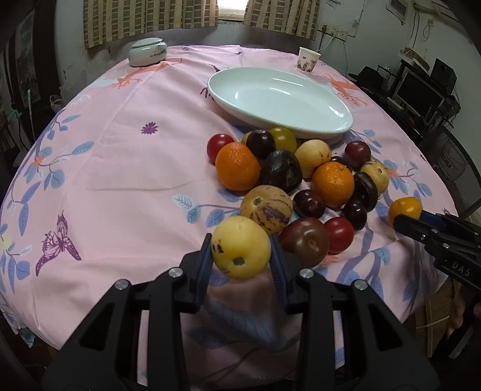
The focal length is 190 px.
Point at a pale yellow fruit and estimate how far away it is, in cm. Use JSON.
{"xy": [240, 248], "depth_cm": 9.6}
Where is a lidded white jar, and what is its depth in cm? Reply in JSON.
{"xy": [147, 52], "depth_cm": 39.9}
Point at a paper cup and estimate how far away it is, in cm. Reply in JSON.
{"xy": [308, 59], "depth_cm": 43.9}
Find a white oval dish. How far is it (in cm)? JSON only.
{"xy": [280, 99], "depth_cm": 30.6}
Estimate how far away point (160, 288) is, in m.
0.06
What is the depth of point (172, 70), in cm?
36.9
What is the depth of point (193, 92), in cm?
29.9
